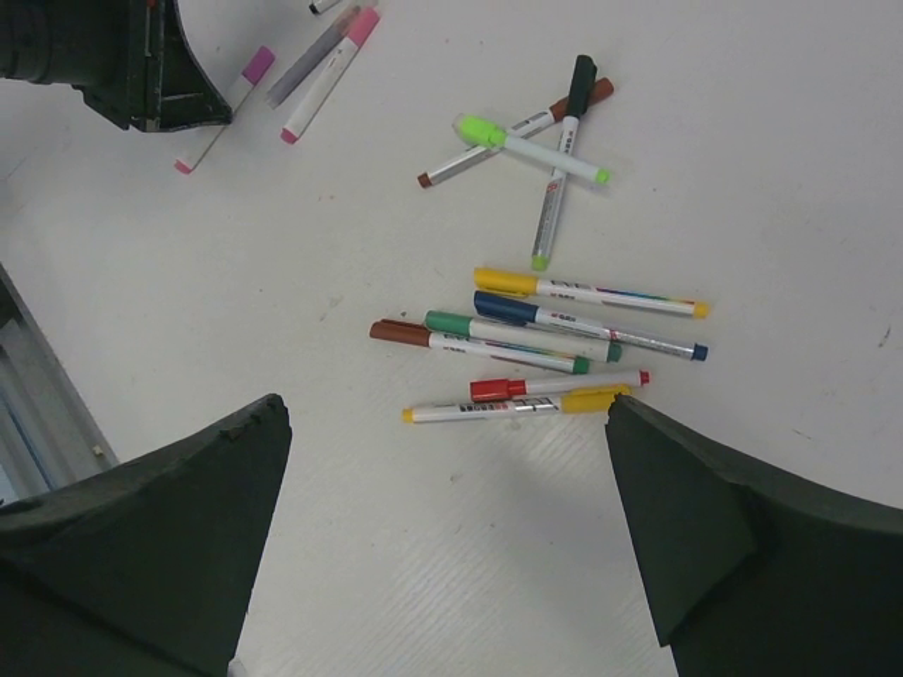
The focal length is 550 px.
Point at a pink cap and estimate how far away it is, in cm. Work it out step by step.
Location: (256, 69)
Edges: (248, 79), (269, 51)
Apparent span = √((269 − 248)² + (79 − 51)²) = 35 px
Physical span ≈ 2.9 cm
Distance = focal length × physical span / apparent span = 550 × 2.9 / 35 = 45.6 cm
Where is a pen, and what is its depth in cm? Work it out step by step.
Location: (490, 281)
Edges: (475, 278), (707, 314)
Apparent span = √((707 − 475)² + (314 − 278)²) = 235 px
Physical span ≈ 14.0 cm
Distance = focal length × physical span / apparent span = 550 × 14.0 / 235 = 32.8 cm
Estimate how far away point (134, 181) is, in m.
0.463
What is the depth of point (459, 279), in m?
0.365
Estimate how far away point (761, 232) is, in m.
0.321
